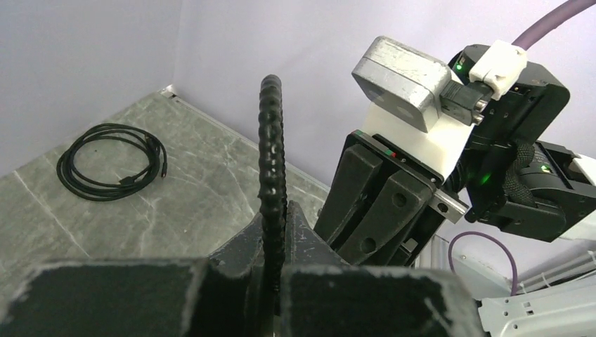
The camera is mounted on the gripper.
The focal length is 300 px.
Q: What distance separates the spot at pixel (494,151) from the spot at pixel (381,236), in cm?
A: 11.9
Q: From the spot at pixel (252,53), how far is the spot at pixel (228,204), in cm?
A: 32.1
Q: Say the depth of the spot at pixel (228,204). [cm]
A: 58.6
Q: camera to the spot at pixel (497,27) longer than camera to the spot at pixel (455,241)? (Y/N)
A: N.
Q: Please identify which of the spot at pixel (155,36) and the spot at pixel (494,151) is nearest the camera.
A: spot at pixel (494,151)
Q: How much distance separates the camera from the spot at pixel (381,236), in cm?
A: 16.9
